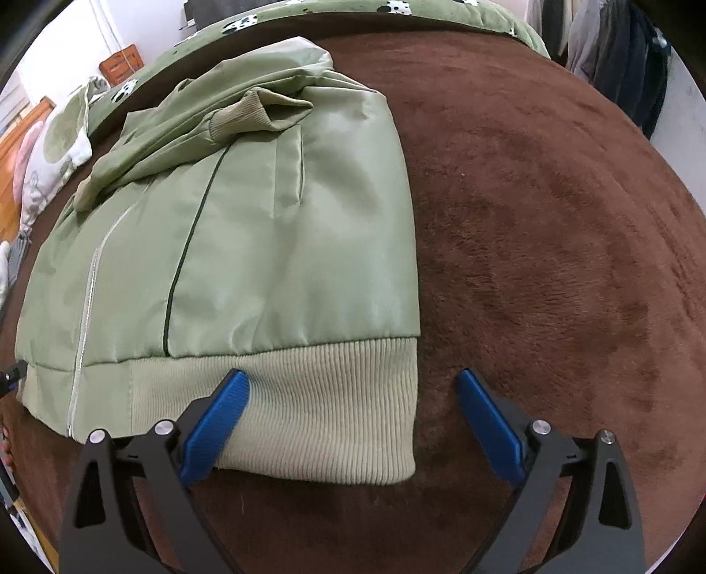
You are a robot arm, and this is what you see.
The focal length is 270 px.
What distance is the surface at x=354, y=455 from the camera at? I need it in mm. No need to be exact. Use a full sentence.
The range from the camera to the surface at x=354, y=455 is 90 mm.
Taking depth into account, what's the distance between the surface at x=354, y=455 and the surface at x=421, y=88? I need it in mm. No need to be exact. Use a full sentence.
The surface at x=354, y=455 and the surface at x=421, y=88 are 345 mm apart.
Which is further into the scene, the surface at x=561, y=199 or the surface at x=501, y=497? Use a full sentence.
Between the surface at x=561, y=199 and the surface at x=501, y=497, the one lying at greater depth is the surface at x=561, y=199.
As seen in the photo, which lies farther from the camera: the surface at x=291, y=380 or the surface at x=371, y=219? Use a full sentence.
Ranking the surface at x=291, y=380 and the surface at x=371, y=219 by depth, the farther comes out as the surface at x=371, y=219.
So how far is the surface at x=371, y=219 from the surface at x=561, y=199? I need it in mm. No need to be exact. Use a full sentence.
A string stretched from the surface at x=371, y=219 to the surface at x=561, y=199 would measure 151 mm.
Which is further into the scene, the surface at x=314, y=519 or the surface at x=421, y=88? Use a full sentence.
Given the surface at x=314, y=519 and the surface at x=421, y=88, the farther one from the lens is the surface at x=421, y=88.
